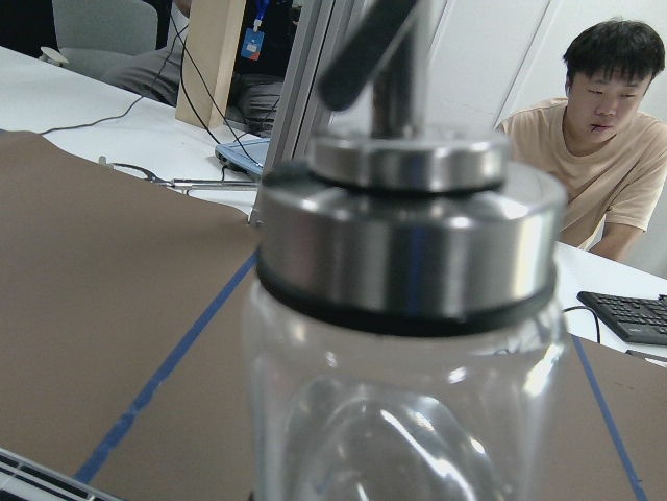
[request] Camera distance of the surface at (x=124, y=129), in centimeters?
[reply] 106.4 cm.
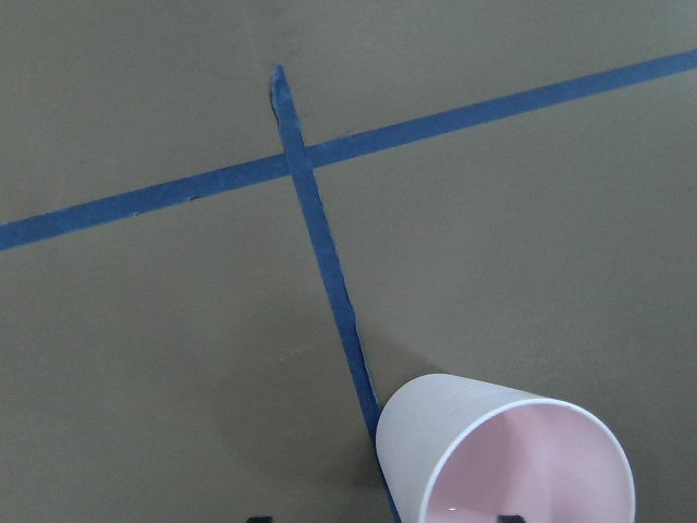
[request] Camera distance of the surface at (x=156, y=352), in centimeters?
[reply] 21.6 cm.
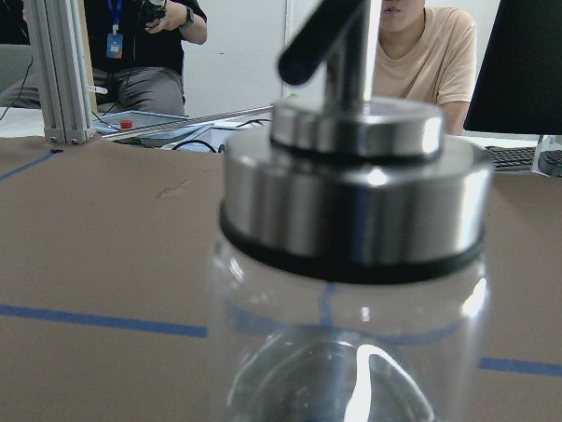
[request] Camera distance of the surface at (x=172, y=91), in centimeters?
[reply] 154.4 cm.
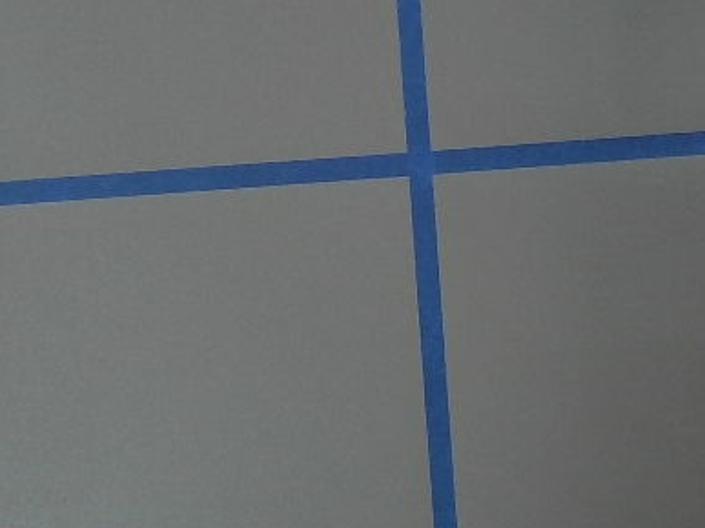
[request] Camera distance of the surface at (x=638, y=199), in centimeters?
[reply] 35.8 cm.
